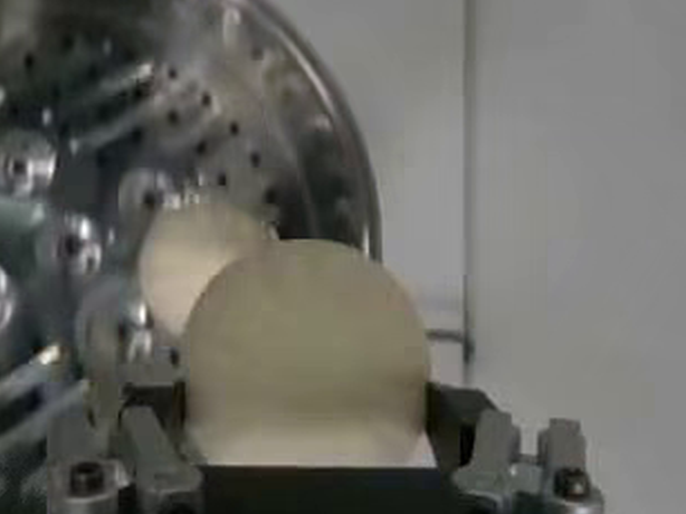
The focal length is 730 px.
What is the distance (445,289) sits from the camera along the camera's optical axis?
610mm

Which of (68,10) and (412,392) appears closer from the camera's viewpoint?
(412,392)

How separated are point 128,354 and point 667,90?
0.368 metres

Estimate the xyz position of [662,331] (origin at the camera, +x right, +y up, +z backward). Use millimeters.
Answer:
(185, -43, -450)

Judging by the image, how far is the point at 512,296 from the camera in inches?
23.20

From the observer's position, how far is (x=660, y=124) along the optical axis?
47.9cm

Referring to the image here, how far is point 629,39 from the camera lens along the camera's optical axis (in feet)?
1.701

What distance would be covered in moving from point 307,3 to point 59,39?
0.302m

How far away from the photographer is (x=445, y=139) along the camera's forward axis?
2.114 feet

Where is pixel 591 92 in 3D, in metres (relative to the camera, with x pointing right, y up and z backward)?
(0.178, 0.120, -0.545)

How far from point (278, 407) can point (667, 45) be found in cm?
40.0

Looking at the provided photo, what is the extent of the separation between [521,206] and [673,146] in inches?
5.78

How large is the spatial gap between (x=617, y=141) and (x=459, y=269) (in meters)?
0.166

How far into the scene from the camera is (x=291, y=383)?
20.9 centimetres

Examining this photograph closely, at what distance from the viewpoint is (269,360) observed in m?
0.209

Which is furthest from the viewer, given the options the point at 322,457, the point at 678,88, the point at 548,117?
the point at 548,117

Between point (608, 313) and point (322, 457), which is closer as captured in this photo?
point (322, 457)

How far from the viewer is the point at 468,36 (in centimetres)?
68.5

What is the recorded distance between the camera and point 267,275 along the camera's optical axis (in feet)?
0.720

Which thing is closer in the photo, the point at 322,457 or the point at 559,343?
the point at 322,457

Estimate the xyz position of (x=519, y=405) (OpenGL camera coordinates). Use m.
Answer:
(0.127, -0.108, -0.555)

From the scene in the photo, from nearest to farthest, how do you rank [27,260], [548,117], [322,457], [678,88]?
[322,457]
[27,260]
[678,88]
[548,117]

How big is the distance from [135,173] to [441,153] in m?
0.330
